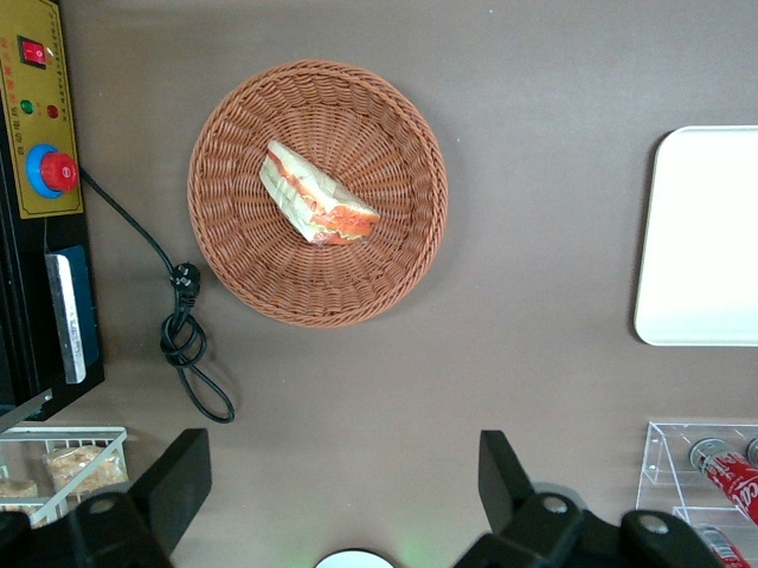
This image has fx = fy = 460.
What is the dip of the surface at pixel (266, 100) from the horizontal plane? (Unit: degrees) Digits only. 60
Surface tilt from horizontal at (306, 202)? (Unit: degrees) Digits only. 45
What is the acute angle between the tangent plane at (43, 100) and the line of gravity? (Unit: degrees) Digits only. 4
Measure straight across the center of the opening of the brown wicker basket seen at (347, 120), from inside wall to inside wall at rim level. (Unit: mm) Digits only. 272
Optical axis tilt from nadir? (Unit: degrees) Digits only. 13
